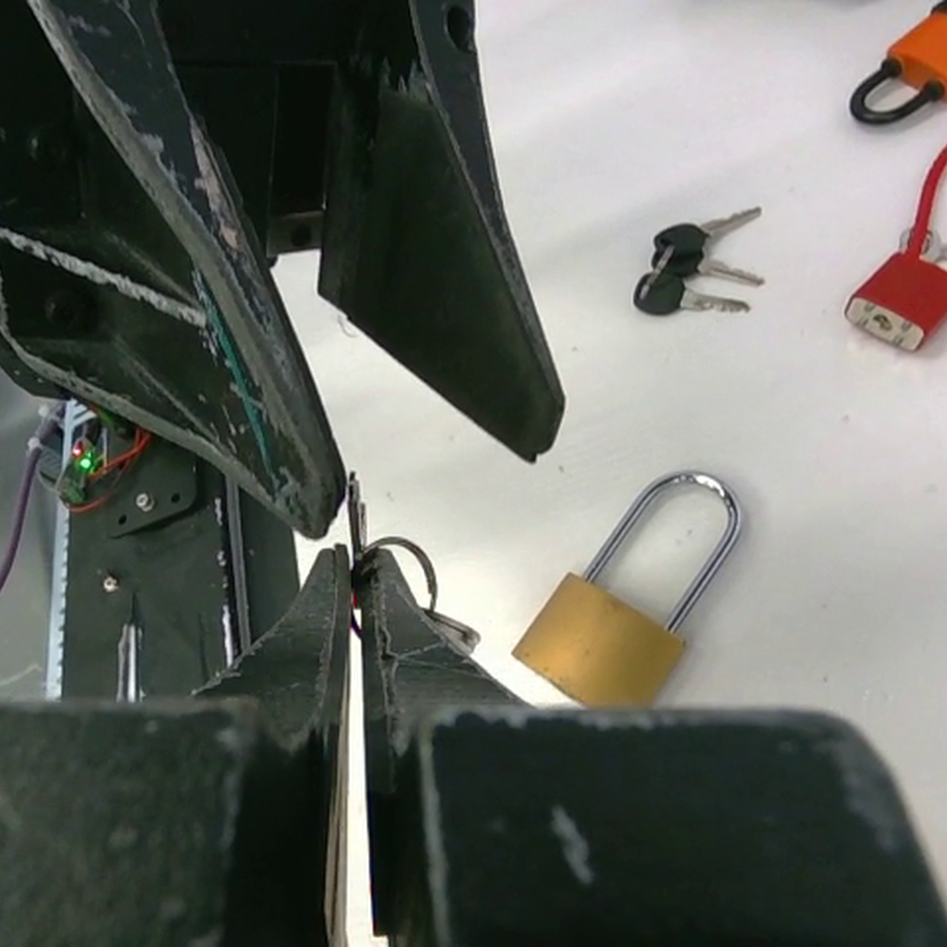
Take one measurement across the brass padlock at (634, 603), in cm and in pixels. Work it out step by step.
True size ≈ 11.6 cm
Edge pixels: (569, 695), (721, 481)
Size in pixels = √((721 - 569)² + (695 - 481)²) = 262 px
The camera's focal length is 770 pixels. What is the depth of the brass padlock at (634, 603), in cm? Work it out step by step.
Distance = focal length · true size / size in pixels = 770 · 11.6 / 262 = 34.1 cm
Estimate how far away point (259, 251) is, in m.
0.115
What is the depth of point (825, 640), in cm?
29.5
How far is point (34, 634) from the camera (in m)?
0.474
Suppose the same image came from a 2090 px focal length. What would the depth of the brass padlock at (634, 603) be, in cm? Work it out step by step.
Distance = focal length · true size / size in pixels = 2090 · 11.6 / 262 = 92.5 cm
